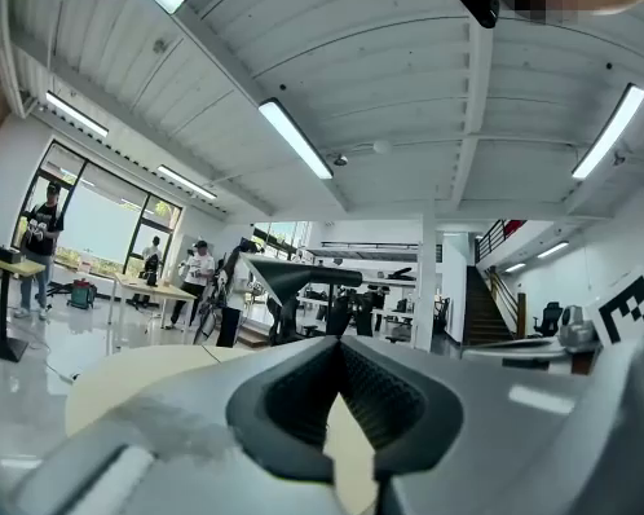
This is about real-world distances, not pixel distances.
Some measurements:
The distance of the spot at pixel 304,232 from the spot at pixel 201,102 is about 336.7 centimeters.
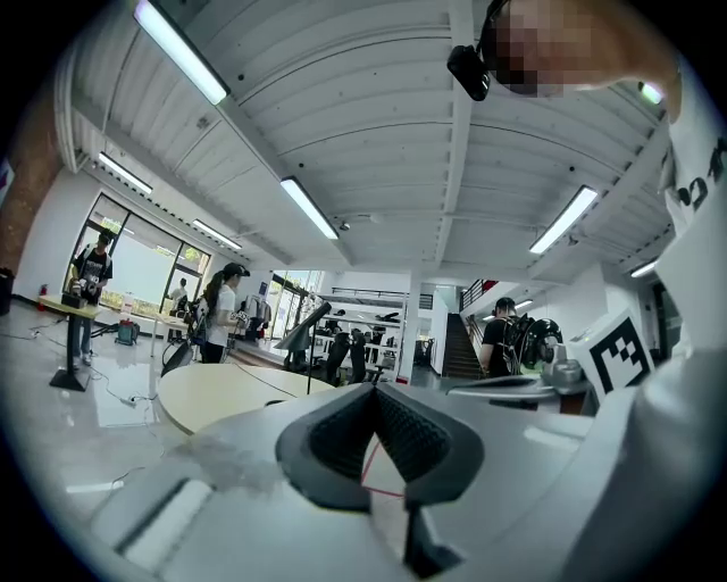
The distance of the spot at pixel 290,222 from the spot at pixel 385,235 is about 149.8 centimeters.
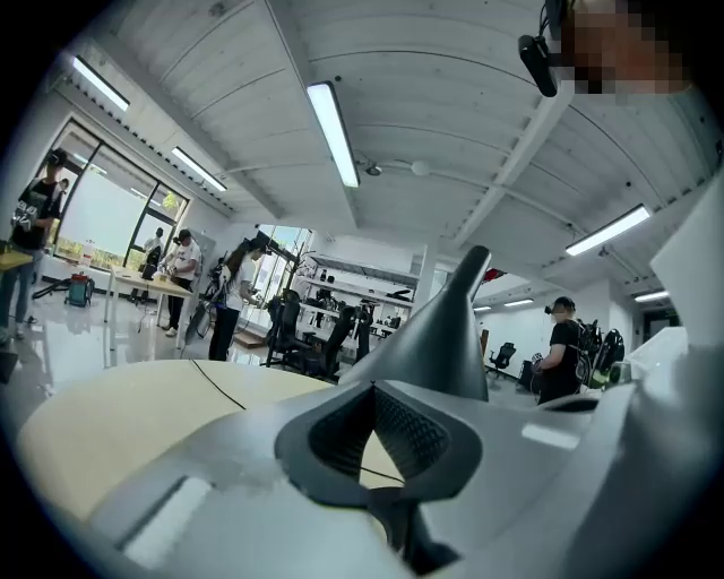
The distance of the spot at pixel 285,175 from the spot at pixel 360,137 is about 127.3 centimeters.
